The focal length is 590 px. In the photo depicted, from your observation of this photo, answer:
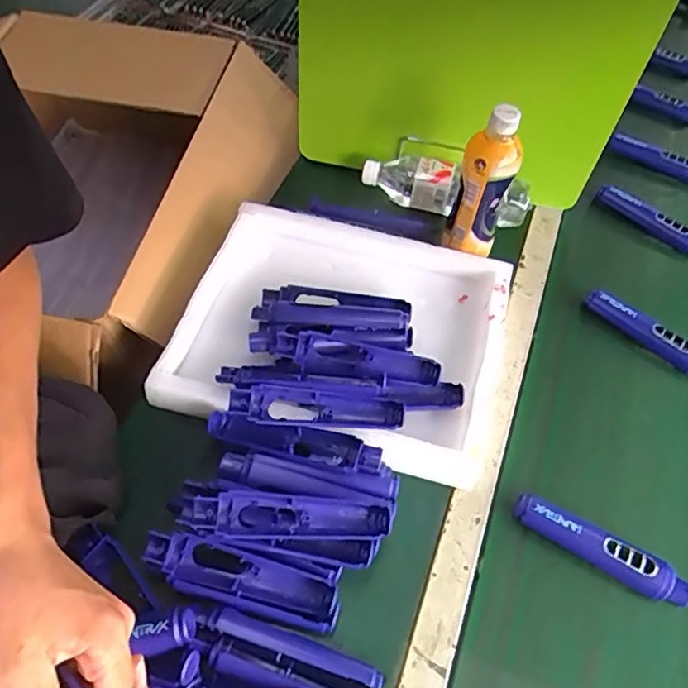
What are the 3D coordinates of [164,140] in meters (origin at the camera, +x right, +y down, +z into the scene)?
(-0.346, -0.392, 1.141)

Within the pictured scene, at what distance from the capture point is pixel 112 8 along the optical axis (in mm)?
1338

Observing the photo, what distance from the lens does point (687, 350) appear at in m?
0.701

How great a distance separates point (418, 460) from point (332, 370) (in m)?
0.131

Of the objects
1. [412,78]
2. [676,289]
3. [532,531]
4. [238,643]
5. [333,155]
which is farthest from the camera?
[676,289]

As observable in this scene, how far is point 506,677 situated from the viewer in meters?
0.541

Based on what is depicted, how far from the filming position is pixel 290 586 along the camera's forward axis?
53.7cm

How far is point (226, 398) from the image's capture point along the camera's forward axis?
607 mm

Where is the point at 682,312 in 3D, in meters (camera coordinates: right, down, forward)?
(0.726, -0.066, 1.268)

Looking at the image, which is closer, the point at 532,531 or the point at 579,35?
the point at 579,35

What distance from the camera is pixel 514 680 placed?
539 millimetres

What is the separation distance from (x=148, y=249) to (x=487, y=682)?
0.591 m

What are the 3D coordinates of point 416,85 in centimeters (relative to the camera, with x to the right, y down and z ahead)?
(8.9, -31.9, 72.9)

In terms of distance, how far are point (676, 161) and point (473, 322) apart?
18.22 inches

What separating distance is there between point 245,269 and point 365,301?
167 mm

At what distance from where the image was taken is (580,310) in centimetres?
77.2

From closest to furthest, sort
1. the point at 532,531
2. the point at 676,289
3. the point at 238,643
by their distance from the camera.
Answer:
the point at 238,643
the point at 532,531
the point at 676,289

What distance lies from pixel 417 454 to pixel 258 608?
21.0cm

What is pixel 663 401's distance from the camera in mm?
695

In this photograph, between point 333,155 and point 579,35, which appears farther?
point 333,155

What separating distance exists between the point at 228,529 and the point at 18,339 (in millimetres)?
243

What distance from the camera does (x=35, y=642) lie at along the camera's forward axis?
295 mm

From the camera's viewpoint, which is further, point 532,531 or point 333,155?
point 333,155
